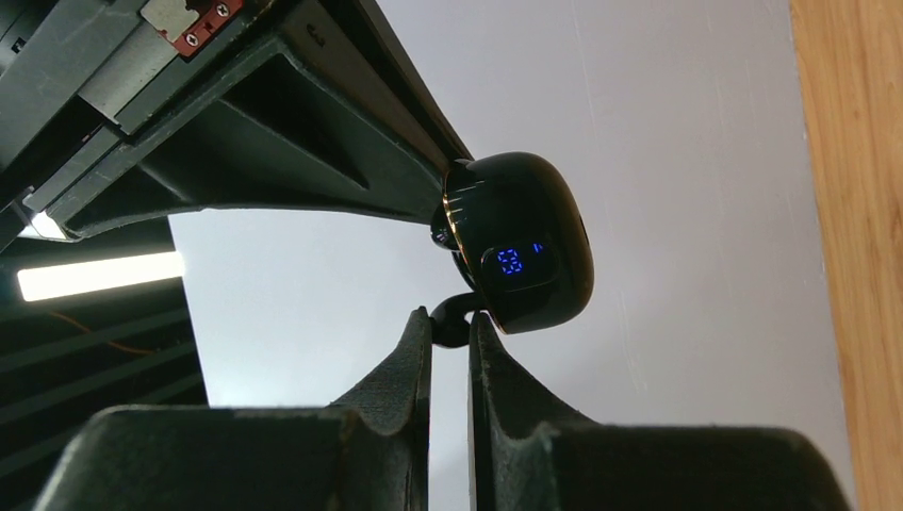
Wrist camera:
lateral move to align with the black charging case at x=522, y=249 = right: 1.8 cm
